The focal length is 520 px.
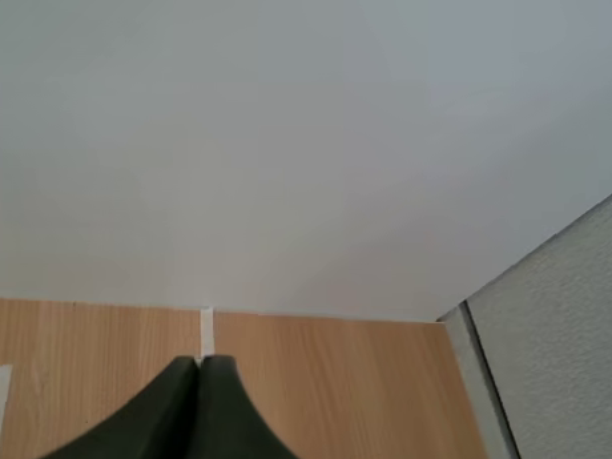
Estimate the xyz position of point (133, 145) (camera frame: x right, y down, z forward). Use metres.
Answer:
(-0.099, -0.048, 0.291)

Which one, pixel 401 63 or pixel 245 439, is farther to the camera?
pixel 401 63

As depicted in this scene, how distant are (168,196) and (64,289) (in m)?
0.155

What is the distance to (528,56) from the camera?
0.274 metres

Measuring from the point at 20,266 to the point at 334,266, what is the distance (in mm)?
254

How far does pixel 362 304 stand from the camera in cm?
51.8

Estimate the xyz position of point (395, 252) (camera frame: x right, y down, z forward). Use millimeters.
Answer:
(75, 19, 443)

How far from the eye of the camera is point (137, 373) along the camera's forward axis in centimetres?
42.0

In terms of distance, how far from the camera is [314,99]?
279mm

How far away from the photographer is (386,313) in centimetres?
54.5

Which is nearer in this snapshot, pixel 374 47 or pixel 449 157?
pixel 374 47

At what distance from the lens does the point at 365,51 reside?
25.5 centimetres

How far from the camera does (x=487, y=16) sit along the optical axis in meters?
0.248

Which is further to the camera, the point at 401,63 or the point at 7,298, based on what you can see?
the point at 7,298

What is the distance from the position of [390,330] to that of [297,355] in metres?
0.115

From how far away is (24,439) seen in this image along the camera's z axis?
1.175ft

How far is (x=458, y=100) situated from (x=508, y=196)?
12.7 centimetres

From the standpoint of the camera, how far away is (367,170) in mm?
344

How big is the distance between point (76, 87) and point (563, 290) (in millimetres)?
408

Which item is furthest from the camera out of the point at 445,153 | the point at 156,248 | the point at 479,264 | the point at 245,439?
the point at 479,264

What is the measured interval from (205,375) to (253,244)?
29.7 centimetres

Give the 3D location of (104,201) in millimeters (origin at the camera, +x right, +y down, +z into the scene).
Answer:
(-133, -18, 330)

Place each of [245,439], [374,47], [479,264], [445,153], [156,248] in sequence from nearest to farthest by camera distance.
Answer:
[245,439] < [374,47] < [445,153] < [156,248] < [479,264]
